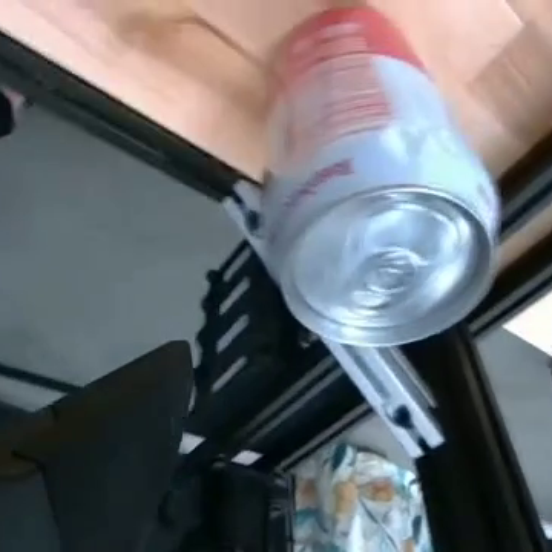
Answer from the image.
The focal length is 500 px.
### Seen from the camera, does reaching the black frame rail at (465, 411) from its right put the hand between the can at (374, 215) and the black frame rail at (465, 411)?
No

### Suppose a radar at the camera lens pinged once. Would the echo off the black frame rail at (465, 411) arrive after the echo off the can at (374, 215)?
Yes

### Does nudging the can at (374, 215) on its right side, as the camera sees it, move it farther or closer, relative to the black frame rail at (465, 411)?
Farther

